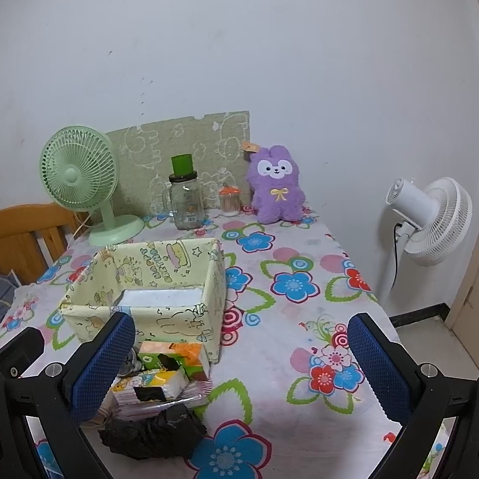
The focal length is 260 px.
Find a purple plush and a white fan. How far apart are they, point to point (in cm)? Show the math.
Purple plush: pixel (278, 198), depth: about 62.0 cm
White fan: pixel (438, 213), depth: about 57.6 cm
Offset across the image: about 47.7 cm
Depth offset = 62.0 - 57.6 = 4.4 cm
Total distance = sqrt(offset across the image^2 + depth offset^2) = sqrt(47.7^2 + 4.4^2) = 47.9 cm
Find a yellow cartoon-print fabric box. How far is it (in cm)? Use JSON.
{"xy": [195, 261], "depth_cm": 38.8}
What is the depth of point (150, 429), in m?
0.186
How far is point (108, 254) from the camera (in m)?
0.381
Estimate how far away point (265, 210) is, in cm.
63.3
